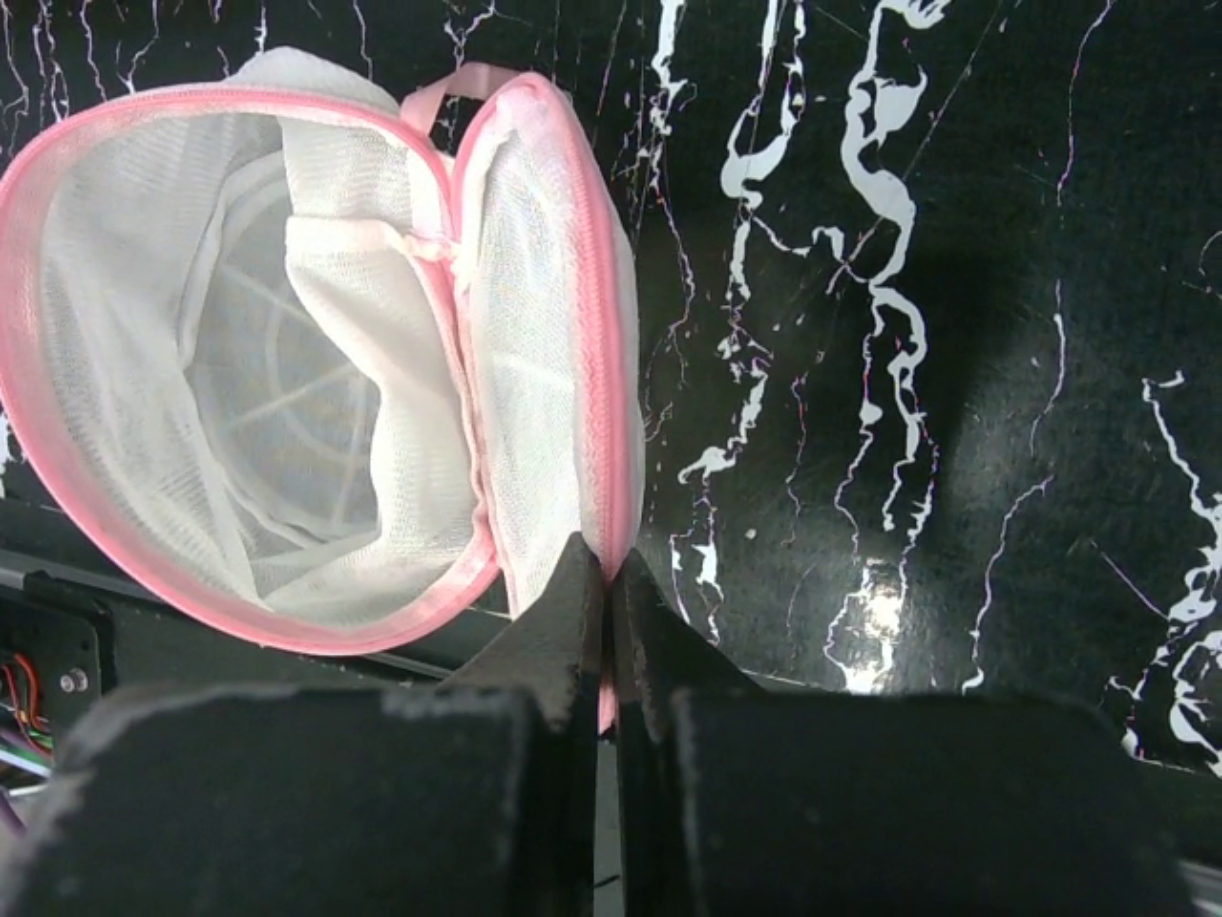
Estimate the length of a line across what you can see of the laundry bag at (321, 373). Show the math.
Real span ≈ 16.9 cm
Endpoints: (321, 60), (321, 652)
Span in the image = 652 − 60 = 592 px
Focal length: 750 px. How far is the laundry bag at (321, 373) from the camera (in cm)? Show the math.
Distance from the camera = focal length × real span / span in the image = 750 × 16.9 / 592 = 21.4 cm
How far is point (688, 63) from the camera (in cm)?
25.5
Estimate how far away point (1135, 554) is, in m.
0.231
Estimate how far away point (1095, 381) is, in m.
0.228
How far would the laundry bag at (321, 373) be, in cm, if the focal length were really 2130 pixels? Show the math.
Distance from the camera = focal length × real span / span in the image = 2130 × 16.9 / 592 = 60.8 cm
